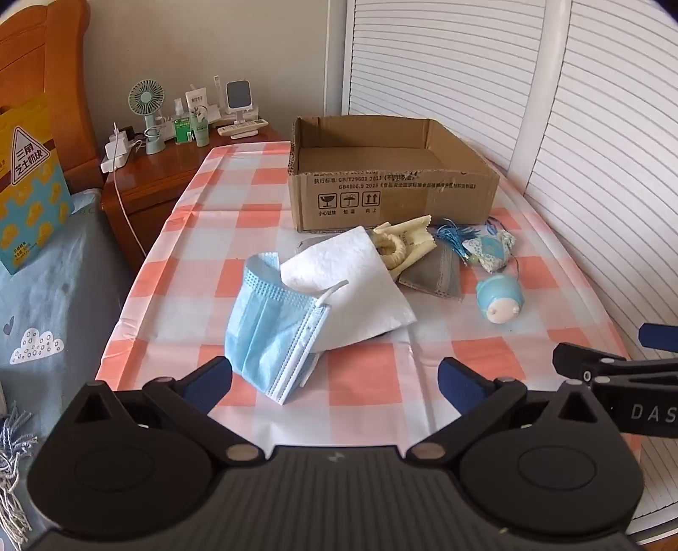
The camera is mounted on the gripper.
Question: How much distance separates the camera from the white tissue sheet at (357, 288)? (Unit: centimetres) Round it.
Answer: It's roughly 28 centimetres from the lens.

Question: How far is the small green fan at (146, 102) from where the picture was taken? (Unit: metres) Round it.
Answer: I'd estimate 0.62 metres.

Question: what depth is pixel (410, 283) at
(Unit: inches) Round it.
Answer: Its depth is about 12 inches.

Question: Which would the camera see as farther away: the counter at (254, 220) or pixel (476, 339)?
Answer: The counter at (254, 220), by depth.

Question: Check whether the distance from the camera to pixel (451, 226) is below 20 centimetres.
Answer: no

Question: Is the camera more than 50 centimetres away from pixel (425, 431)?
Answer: no

